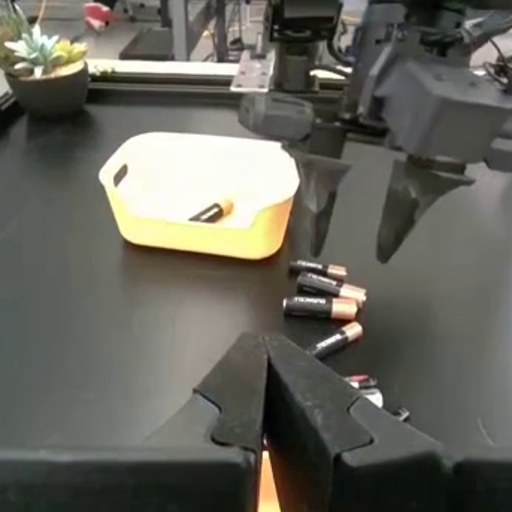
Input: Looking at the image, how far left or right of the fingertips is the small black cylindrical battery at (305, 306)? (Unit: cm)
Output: right: 5.4
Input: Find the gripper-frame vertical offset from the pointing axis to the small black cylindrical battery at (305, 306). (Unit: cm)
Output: down: 9.0
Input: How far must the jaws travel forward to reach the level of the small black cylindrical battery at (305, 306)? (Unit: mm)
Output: 237
